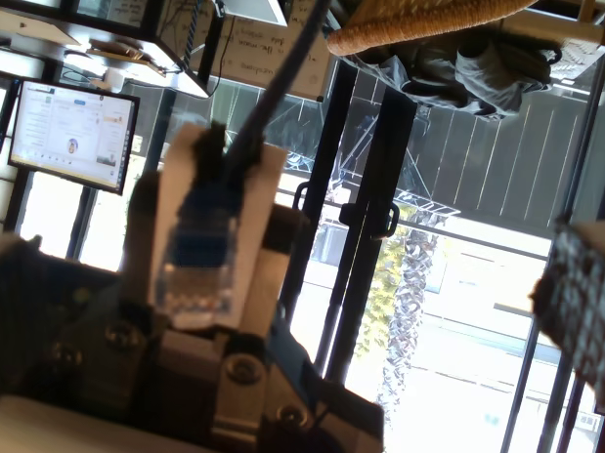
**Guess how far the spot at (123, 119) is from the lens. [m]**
2.1

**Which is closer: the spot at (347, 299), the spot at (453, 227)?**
spot at (347, 299)

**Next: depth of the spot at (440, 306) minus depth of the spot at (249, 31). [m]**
0.7

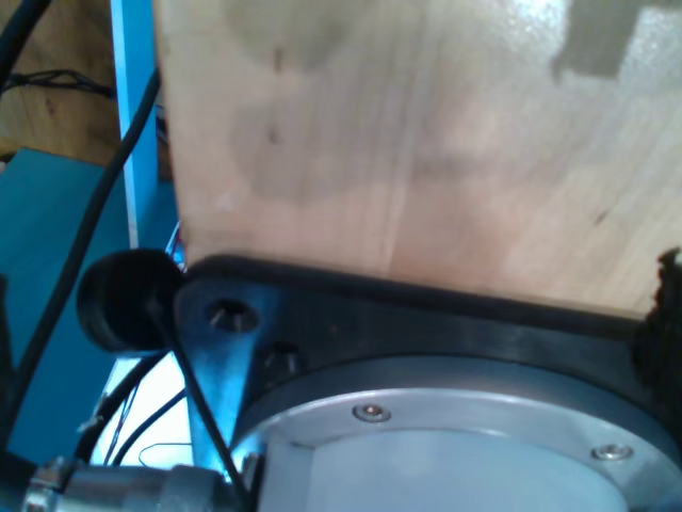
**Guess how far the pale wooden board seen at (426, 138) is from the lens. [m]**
0.1

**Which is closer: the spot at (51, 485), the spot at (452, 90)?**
spot at (452, 90)

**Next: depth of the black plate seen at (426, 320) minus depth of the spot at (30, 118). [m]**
-1.1

